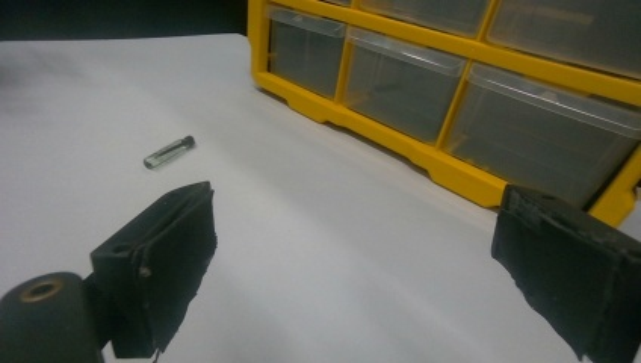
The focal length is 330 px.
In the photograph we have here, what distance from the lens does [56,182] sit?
0.231 meters

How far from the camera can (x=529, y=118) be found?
244 mm

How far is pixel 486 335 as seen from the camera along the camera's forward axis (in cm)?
17.7

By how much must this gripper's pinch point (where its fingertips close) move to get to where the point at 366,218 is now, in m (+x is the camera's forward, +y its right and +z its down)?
(0.134, 0.026, 0.022)

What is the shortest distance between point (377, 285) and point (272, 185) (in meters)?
0.116

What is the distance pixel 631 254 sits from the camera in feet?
0.196

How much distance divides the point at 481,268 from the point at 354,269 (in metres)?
0.088

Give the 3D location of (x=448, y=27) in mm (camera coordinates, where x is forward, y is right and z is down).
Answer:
(261, 102, -122)

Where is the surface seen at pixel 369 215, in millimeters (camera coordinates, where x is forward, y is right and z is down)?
(249, 38, 26)

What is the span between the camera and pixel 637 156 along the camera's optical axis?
207 millimetres

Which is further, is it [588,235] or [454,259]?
[454,259]

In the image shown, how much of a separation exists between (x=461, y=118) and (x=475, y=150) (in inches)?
1.17

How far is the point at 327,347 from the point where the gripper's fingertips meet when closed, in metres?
0.088

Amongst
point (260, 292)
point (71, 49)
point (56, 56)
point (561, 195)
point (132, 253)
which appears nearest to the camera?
point (132, 253)

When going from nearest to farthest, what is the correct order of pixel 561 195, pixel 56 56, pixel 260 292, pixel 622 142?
pixel 260 292
pixel 622 142
pixel 561 195
pixel 56 56

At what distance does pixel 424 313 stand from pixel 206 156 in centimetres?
21.0

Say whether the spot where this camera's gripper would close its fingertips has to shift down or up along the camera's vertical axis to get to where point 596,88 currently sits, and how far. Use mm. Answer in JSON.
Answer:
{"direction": "up", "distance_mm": 65}

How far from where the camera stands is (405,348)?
6.48 inches

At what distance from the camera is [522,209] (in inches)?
3.20

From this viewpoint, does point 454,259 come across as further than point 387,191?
No

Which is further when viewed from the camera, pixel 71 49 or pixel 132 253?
pixel 71 49

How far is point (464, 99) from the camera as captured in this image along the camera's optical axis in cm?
27.0

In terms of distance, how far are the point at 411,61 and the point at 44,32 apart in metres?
0.531

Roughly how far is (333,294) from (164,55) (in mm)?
475

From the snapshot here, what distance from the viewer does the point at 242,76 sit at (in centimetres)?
47.3

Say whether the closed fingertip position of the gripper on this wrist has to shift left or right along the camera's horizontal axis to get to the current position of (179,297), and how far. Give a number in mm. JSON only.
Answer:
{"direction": "left", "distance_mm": 42}

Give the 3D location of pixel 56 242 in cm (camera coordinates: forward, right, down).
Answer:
(18.8, -15.2, 3.6)
